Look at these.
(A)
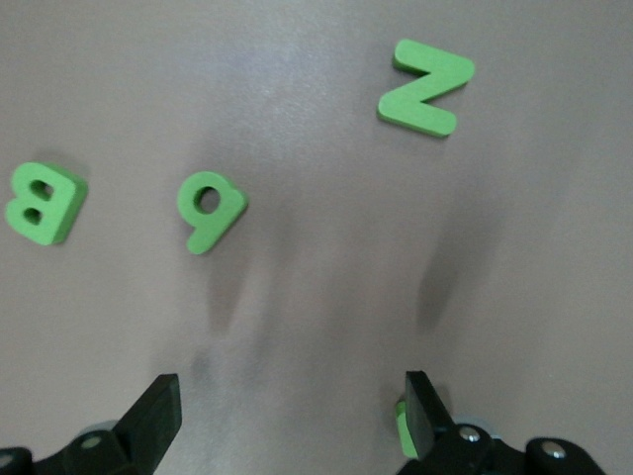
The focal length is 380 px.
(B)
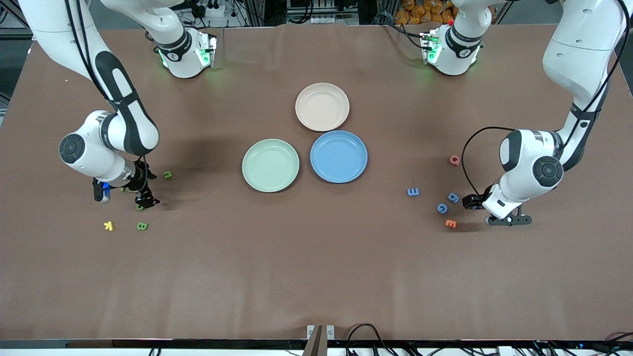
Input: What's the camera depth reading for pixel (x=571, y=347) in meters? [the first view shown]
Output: Measured from the camera, pixel (x=571, y=347) is 0.173 m away.
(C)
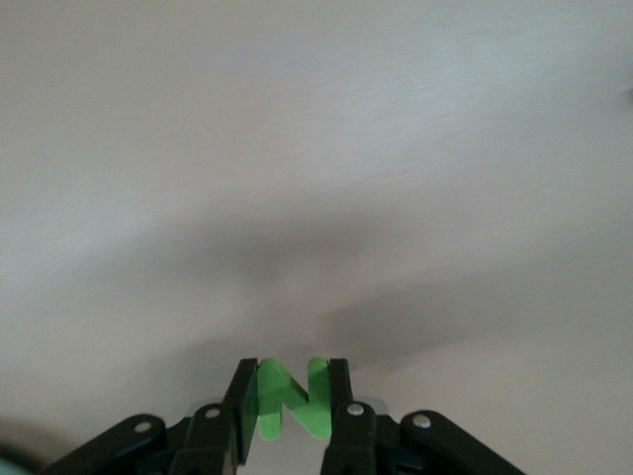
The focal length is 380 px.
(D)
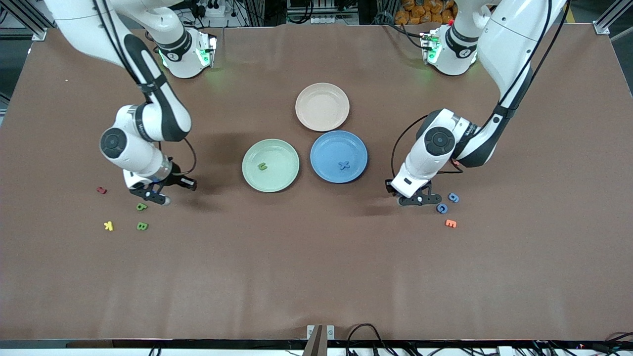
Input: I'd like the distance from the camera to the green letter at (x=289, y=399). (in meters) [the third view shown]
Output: From where the picture was taken, the green letter at (x=289, y=399) is about 0.147 m away.
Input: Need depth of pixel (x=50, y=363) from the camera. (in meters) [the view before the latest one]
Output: The range from the camera to pixel (x=50, y=363) is 0.211 m.
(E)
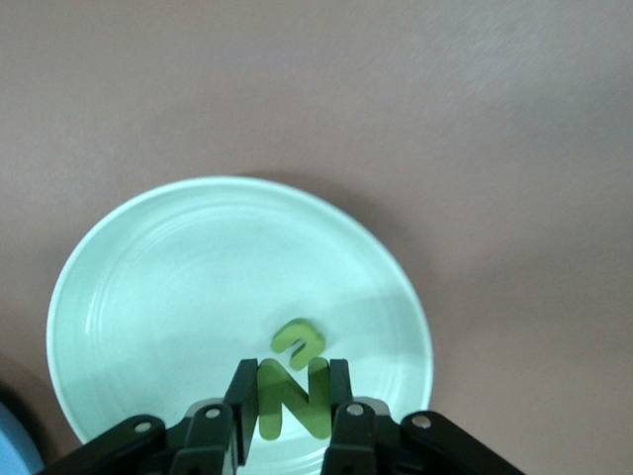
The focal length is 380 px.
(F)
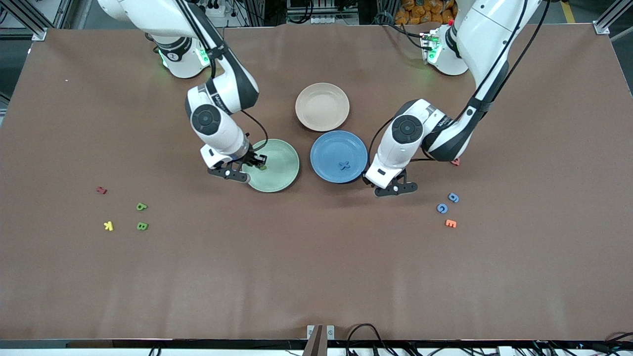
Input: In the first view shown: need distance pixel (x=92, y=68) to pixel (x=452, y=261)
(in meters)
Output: Pixel (x=92, y=68) and pixel (x=452, y=261) sit about 0.168 m from each other.
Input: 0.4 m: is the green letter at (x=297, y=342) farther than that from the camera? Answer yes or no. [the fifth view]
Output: no
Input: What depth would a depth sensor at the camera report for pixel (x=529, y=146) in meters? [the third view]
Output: From the lens, pixel (x=529, y=146) is about 0.171 m away.
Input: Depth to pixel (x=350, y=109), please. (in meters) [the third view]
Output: The camera's distance to pixel (x=350, y=109) comes out to 0.174 m.
